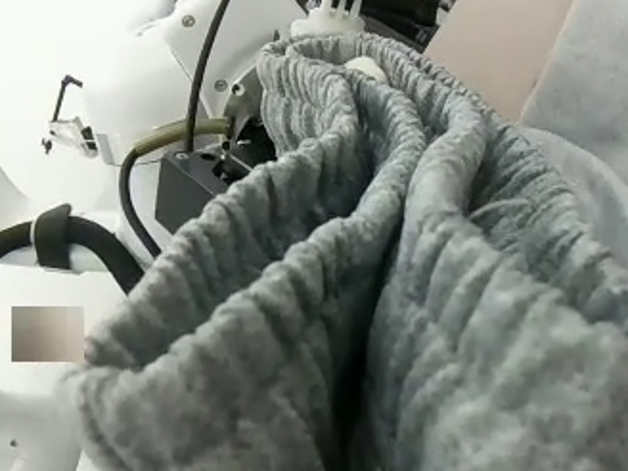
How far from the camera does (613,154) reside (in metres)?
0.264

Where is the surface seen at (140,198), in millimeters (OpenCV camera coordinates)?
(-91, -20, 356)

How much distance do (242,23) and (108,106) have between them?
0.290 feet

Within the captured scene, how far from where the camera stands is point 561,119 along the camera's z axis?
1.038 feet

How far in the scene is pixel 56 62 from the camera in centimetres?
375.0

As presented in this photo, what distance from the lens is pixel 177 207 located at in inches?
12.04

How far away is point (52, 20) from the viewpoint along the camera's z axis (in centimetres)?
369.8

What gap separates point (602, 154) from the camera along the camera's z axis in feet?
0.897

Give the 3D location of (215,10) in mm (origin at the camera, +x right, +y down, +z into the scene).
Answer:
(-50, -111, 331)

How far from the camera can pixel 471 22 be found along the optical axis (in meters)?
0.570

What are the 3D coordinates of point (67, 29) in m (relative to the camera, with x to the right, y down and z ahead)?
(-1.424, -1.184, 3.710)

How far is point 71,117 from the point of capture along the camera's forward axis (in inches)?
102.48

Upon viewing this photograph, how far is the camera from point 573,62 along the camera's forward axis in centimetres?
32.6
